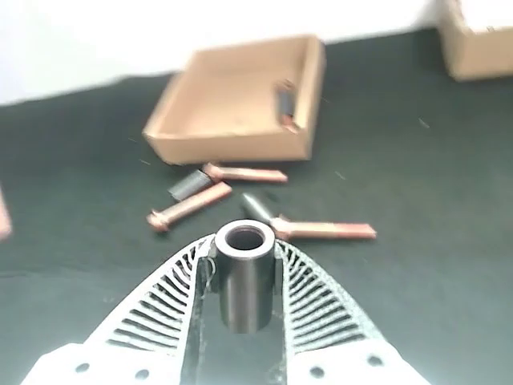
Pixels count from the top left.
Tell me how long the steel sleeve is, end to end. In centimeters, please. Around 4.3 centimeters
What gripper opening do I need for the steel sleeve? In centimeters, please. Around 2.0 centimeters
